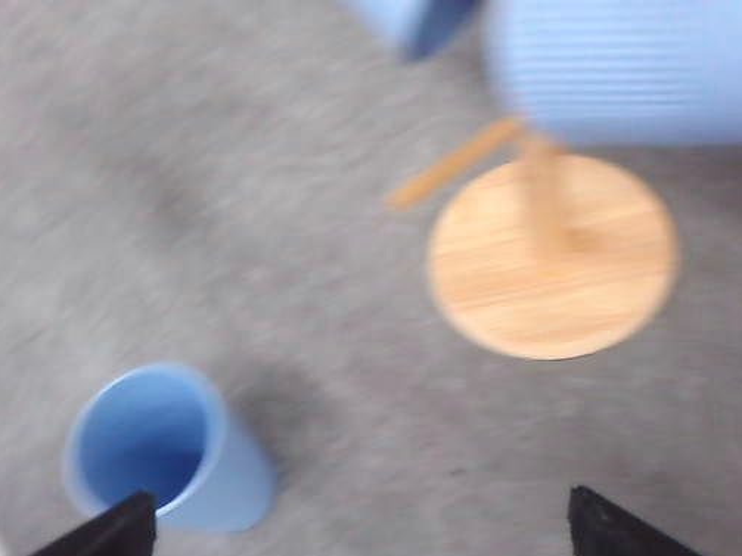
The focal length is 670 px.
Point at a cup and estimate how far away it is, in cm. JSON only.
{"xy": [160, 434], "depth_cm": 38.2}
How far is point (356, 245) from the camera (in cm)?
48.3
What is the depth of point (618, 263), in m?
0.413
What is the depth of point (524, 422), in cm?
39.7
